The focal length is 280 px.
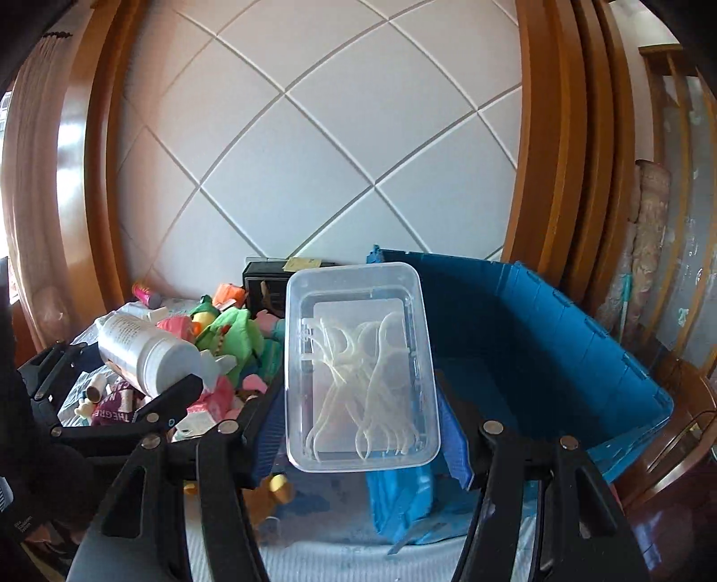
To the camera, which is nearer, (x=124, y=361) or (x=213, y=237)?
(x=124, y=361)

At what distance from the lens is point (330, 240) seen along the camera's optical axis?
85.6 cm

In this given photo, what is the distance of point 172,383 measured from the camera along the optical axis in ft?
0.422

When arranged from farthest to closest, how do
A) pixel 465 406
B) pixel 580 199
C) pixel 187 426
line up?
pixel 580 199 → pixel 187 426 → pixel 465 406

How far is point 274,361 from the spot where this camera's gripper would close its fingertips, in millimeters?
548

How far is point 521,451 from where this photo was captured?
0.215 ft

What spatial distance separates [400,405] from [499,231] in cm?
88.3

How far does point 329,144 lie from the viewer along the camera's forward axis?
722 mm

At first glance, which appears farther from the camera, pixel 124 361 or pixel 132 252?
pixel 132 252

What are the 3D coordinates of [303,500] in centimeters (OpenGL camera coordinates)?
(-9.2, -33.4, -37.2)

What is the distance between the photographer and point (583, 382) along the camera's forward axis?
36.0cm

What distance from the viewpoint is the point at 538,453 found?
0.211 feet

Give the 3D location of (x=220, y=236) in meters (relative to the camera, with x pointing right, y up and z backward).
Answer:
(-0.479, 0.231, -0.856)

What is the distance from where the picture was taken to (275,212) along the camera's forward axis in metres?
0.820

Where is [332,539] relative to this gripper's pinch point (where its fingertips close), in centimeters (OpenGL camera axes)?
(-4.0, -33.3, -18.2)

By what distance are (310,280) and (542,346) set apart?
0.572 metres

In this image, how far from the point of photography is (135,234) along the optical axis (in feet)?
2.772

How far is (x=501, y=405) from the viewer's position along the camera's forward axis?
0.586 m

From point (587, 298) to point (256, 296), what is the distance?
3.730 ft

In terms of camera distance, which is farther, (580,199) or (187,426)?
(580,199)

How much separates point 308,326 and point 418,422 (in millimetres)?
65

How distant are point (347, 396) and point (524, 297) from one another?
2.091 ft

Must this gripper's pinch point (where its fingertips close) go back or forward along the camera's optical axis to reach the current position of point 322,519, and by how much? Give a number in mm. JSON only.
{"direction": "forward", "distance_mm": 213}

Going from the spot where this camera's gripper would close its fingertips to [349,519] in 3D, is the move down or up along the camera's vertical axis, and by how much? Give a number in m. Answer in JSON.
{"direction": "down", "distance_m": 0.318}

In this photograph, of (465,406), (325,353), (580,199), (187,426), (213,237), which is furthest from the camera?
(213,237)

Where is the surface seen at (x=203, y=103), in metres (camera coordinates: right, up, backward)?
(-0.522, 0.674, -0.638)

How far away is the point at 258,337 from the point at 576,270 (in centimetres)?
96.3
